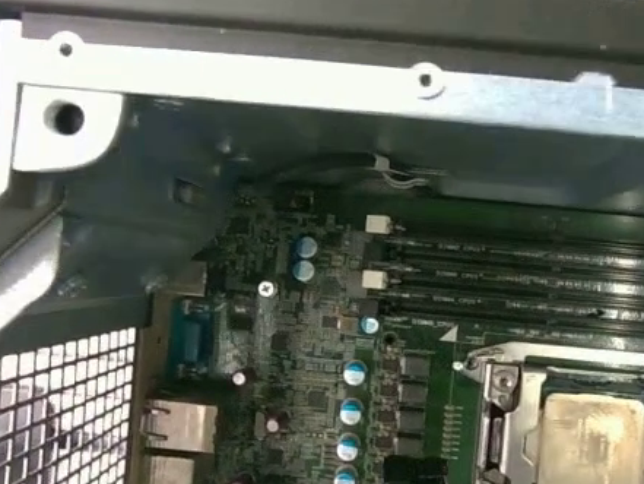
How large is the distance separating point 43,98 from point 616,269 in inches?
7.96

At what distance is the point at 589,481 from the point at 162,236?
0.18 m

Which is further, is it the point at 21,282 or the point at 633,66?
the point at 21,282

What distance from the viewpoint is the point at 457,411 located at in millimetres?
220

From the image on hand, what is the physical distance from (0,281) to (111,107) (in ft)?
0.13

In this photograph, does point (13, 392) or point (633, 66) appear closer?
point (633, 66)

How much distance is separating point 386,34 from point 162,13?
0.03m

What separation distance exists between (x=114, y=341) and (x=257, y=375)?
64 mm

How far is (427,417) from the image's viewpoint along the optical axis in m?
0.22

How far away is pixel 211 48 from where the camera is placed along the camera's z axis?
0.267 ft

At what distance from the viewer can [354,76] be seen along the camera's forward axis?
0.08 m

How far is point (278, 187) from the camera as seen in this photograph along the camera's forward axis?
23.0 centimetres

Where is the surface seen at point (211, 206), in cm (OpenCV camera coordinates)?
(-3.1, -1.0, 17.1)

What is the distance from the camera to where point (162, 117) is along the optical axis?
12.3cm

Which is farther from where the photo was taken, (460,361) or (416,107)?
(460,361)

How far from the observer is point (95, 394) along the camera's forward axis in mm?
173

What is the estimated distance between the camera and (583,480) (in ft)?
0.68

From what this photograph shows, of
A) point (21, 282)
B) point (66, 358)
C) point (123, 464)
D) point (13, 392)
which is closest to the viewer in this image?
point (21, 282)

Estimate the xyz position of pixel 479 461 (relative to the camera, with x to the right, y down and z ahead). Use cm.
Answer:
(6.0, 8.4, 21.4)

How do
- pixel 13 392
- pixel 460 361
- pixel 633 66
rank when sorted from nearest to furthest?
pixel 633 66 → pixel 13 392 → pixel 460 361

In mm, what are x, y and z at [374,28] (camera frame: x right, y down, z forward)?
(7, -29, 78)

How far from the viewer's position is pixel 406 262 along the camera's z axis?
221mm

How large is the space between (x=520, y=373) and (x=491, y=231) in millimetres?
55
